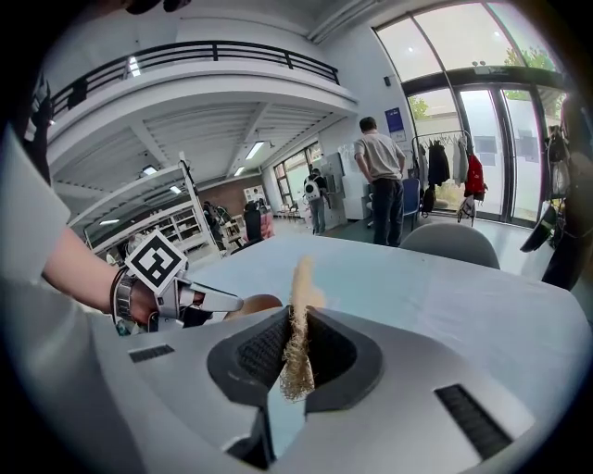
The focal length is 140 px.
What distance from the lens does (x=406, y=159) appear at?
2.032 m

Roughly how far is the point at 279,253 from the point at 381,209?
121.6 centimetres

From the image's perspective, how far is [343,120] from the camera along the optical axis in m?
2.643

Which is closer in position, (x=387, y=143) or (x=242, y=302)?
(x=242, y=302)

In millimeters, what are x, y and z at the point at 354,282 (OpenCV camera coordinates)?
(125, 105, 302)

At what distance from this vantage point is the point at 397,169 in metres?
1.150

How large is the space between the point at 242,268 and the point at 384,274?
19.02 inches

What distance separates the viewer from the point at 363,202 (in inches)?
107.31

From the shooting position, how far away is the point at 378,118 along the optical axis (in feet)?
6.723

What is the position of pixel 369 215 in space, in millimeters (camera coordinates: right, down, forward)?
(1516, -485, 2855)

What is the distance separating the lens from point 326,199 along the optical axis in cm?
331.6

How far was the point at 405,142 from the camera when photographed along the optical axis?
190.2cm

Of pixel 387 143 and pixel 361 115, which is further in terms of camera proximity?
pixel 361 115

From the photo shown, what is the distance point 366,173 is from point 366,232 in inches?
49.79

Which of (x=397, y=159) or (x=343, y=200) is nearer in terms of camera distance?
(x=397, y=159)

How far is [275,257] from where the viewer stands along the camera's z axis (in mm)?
528

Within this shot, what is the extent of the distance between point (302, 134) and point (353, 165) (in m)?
2.098
